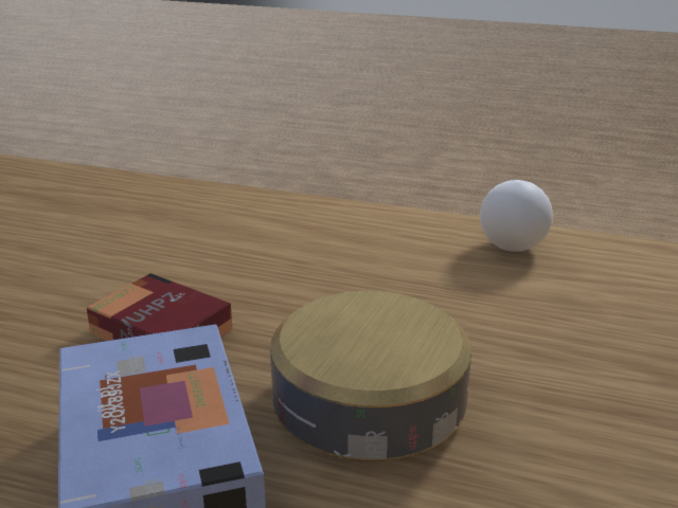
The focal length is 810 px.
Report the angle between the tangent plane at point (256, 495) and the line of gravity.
Around 0°.
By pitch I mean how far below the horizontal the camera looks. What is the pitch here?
Around 27°.
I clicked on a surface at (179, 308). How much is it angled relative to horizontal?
Around 0°.
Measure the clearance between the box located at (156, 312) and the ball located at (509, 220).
Around 6.5 in.
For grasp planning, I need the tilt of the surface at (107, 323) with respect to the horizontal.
Around 89°.
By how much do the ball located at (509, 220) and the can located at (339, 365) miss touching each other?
Around 4.5 in.
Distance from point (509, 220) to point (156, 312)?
Around 8.1 in.
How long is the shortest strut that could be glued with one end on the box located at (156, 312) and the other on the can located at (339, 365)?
Around 1.8 in.
